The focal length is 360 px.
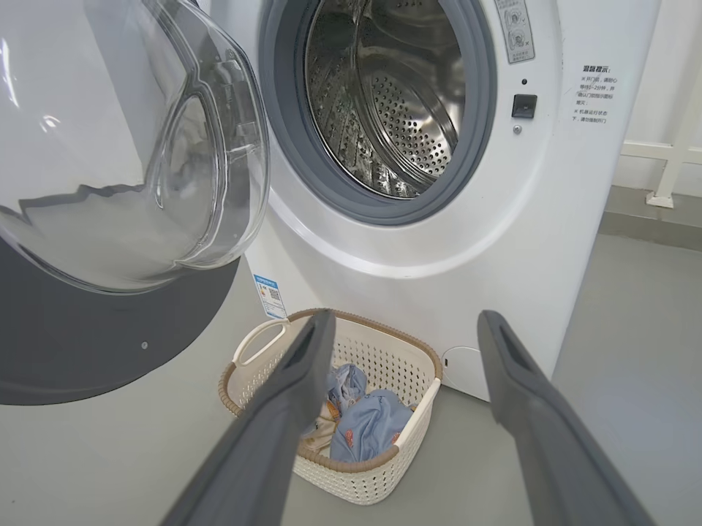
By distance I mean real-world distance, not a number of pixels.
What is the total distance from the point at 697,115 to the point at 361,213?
37.85 inches

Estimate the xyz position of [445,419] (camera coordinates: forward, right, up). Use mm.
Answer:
(554, 146, -243)

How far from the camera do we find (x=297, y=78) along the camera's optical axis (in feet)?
1.728

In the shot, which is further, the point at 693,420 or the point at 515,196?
the point at 693,420

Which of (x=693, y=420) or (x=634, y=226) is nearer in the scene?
(x=693, y=420)

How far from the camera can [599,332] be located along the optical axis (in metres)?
0.670

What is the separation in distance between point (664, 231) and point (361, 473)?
3.394ft

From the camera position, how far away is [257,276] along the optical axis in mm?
735

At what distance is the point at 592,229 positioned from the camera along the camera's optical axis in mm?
333

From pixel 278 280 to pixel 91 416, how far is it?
15.14 inches

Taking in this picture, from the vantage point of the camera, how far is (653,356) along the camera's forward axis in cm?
60.1

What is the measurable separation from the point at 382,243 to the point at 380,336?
0.492 feet

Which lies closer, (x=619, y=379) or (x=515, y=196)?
(x=515, y=196)

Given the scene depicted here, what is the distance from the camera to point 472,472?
0.483 meters

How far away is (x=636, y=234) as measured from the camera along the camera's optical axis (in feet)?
3.087

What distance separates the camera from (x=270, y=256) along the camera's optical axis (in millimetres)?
680

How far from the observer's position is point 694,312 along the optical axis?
0.680 meters

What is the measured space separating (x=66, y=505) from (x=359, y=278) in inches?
20.23

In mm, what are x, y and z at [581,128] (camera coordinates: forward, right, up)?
(297, 202, 118)

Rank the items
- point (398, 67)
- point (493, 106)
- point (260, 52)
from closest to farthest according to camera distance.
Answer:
point (493, 106) → point (260, 52) → point (398, 67)

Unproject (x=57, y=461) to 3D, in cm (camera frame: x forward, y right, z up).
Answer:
(59.0, -44.9, -30.4)

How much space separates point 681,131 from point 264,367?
1147mm

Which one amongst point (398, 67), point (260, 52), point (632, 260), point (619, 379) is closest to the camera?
point (260, 52)
